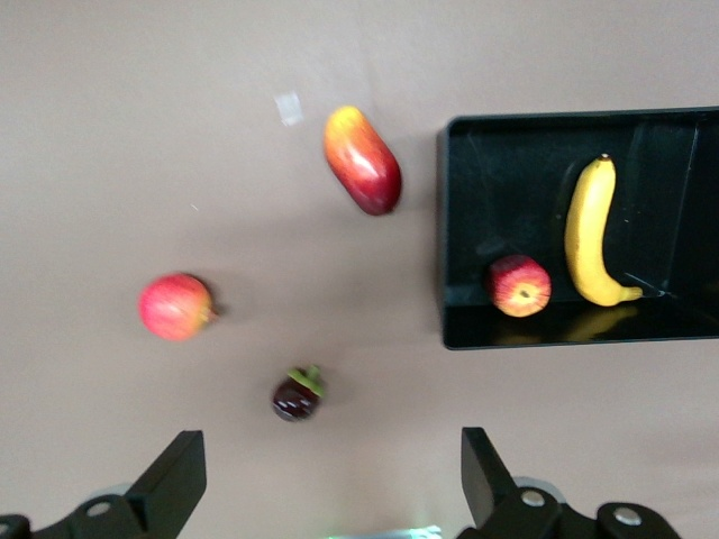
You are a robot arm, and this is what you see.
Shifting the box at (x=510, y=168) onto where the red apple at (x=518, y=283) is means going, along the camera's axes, 1 millimetre to the right, 134 millimetres down and 21 millimetres back.
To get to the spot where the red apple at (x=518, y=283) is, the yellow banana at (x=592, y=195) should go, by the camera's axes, 85 millimetres to the left, 99 millimetres down and 1 millimetre back.
